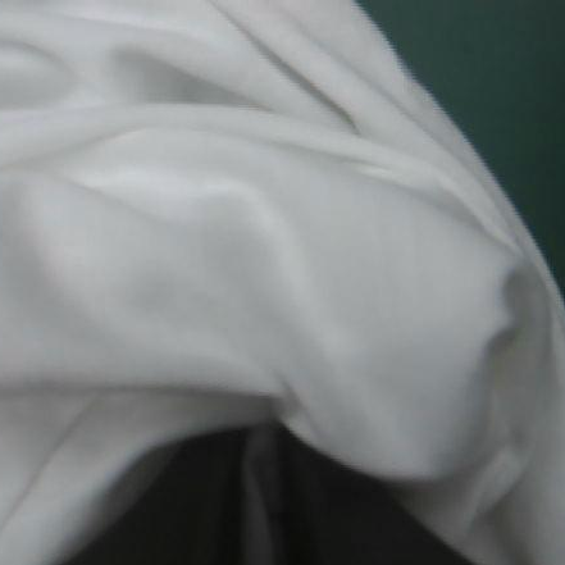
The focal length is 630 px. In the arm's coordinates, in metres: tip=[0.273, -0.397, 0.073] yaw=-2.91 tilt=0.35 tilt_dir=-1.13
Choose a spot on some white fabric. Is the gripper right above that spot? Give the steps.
White fabric: pixel (156, 223)
Where the gripper would land: (272, 442)
Gap right in the picture ≈ -0.015 m
Gap up in the picture ≈ 0.041 m
Picture right, in the arm's axes = (cos(yaw), sin(yaw)) = (cos(-2.91), sin(-2.91)) = (-0.973, -0.230)
Picture up, in the arm's axes = (-sin(yaw), cos(yaw)) = (0.230, -0.973)
Move = gap right * picture right + gap up * picture up = -0.015 * (-0.973, -0.230) + 0.041 * (0.230, -0.973) = (0.024, -0.036) m
Target = tip + move = (0.273, -0.397) + (0.024, -0.036) = (0.297, -0.433) m
Distance to move = sqrt(0.024^2 + (-0.036)^2) = 0.043 m
Lined up (within 0.02 m)? 0.043 >= 0.02, so no
